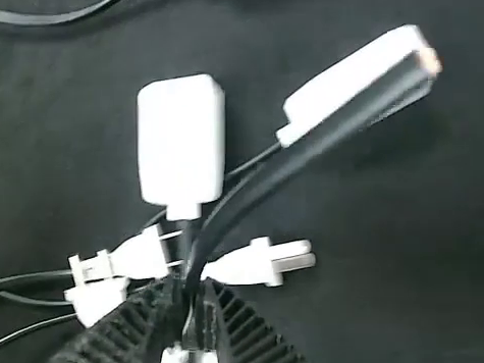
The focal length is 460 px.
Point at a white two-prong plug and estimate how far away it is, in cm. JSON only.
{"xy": [261, 264], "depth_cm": 18.8}
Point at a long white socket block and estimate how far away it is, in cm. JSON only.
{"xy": [357, 78], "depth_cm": 17.2}
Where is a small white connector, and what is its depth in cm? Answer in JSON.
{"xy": [107, 276], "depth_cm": 20.5}
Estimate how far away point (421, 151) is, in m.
0.189
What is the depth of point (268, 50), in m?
0.200
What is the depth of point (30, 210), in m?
0.222
